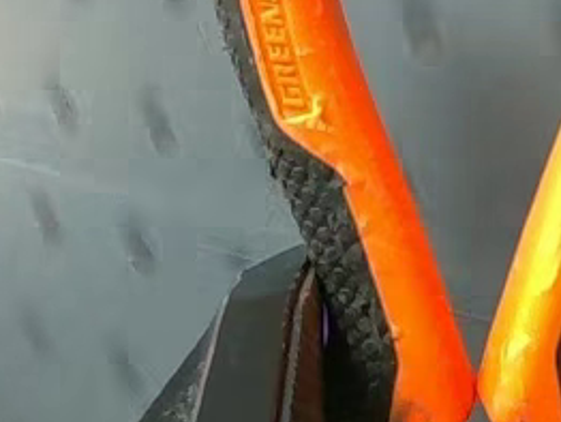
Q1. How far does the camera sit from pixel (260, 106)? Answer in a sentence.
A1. It's about 0.077 m away.

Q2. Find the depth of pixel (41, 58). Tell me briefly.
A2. About 0.162 m from the camera.

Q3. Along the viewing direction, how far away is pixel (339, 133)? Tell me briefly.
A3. 0.076 m or so.

